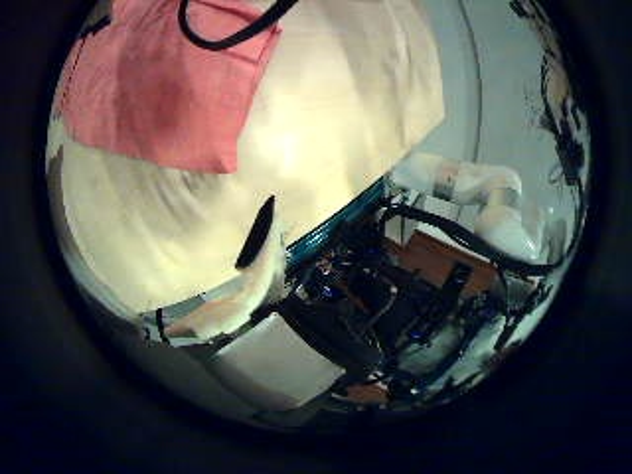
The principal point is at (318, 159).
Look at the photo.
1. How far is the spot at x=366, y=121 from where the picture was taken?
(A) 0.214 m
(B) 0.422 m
(A) 0.214 m
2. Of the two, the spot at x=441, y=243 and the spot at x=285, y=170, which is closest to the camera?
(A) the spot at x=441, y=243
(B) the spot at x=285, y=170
(B) the spot at x=285, y=170
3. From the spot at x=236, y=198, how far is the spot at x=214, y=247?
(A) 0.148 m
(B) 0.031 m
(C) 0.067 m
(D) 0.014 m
(C) 0.067 m
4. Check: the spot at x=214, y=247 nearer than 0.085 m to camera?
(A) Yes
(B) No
(B) No
